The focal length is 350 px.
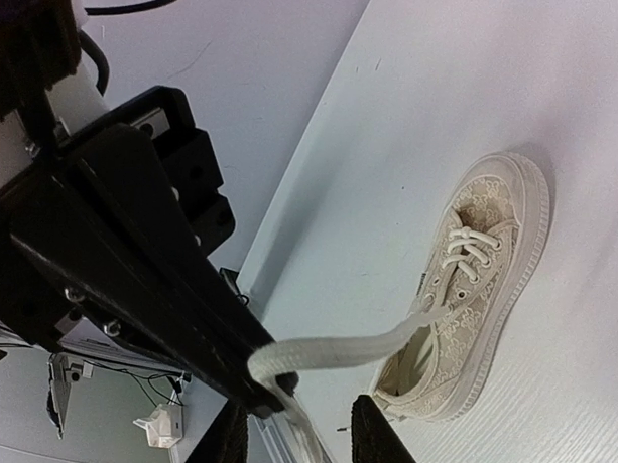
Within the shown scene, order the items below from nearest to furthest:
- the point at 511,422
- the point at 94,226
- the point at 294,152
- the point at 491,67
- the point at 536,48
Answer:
the point at 94,226
the point at 511,422
the point at 536,48
the point at 491,67
the point at 294,152

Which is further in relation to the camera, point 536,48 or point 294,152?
point 294,152

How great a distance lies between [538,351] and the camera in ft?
0.748

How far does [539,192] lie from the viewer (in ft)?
0.788

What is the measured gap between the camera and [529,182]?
0.240 m

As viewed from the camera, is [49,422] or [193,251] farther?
[49,422]

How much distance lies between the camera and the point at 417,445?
0.941 ft

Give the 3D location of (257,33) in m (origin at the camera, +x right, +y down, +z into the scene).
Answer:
(-0.099, -0.390, 0.604)

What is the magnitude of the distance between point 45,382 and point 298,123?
1.527 meters

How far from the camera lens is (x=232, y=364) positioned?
7.1 cm

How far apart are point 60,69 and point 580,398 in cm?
33.5

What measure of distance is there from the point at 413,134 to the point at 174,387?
825mm

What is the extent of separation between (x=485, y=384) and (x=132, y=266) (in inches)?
11.68

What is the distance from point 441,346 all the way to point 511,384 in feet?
0.271

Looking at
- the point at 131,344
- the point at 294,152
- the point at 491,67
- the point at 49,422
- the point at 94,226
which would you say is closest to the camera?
the point at 94,226

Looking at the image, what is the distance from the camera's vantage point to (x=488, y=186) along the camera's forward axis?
0.265 m

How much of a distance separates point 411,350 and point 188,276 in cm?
22.9

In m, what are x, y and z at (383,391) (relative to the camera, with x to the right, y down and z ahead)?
(0.059, 0.124, 0.248)

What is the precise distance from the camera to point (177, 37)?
1.801ft

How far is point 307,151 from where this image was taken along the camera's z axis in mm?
664

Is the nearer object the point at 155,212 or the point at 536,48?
the point at 155,212

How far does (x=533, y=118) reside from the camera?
284mm

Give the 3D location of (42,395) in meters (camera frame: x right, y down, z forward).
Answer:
(-1.203, 0.744, 1.130)
